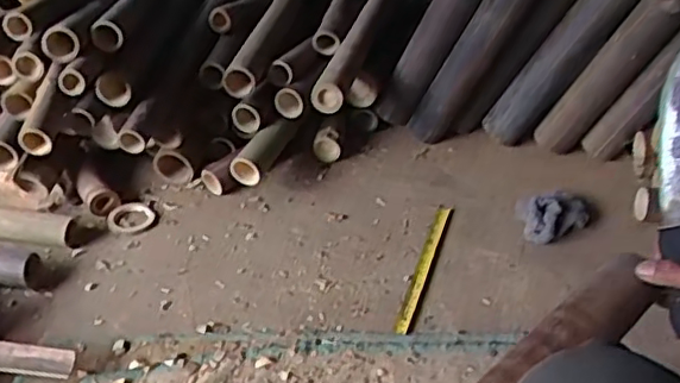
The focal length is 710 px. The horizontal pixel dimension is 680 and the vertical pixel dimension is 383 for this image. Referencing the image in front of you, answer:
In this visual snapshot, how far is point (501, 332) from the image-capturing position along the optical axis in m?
0.975

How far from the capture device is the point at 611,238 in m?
1.118

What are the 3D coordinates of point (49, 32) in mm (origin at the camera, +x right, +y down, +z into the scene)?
(-432, -236, 1050)

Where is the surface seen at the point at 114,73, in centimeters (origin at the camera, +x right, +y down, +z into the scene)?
(-35.4, -18.6, 110.9)

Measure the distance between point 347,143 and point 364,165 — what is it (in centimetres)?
5.2

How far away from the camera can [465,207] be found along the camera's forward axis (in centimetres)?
120.0

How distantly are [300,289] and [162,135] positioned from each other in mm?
377

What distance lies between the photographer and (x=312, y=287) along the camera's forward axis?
1.052 meters

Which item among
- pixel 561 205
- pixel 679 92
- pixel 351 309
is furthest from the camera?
pixel 561 205

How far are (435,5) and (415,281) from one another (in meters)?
0.491

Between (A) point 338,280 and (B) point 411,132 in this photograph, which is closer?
(A) point 338,280

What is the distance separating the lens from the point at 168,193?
123.0cm

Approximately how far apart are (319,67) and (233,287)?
47.3 cm

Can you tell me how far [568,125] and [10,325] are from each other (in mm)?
970

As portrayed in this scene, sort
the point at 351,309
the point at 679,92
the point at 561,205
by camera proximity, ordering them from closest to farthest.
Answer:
the point at 679,92 < the point at 351,309 < the point at 561,205

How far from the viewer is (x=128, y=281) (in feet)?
3.509

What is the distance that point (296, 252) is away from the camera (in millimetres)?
1111

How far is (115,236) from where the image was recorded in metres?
1.144

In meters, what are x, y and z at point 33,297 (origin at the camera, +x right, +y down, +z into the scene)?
(-0.448, 0.156, 1.033)

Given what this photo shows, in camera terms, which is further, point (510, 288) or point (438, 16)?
point (438, 16)

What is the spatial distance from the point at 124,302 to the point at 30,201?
0.302 m

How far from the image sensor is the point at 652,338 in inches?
39.07

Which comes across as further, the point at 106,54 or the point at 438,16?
the point at 438,16
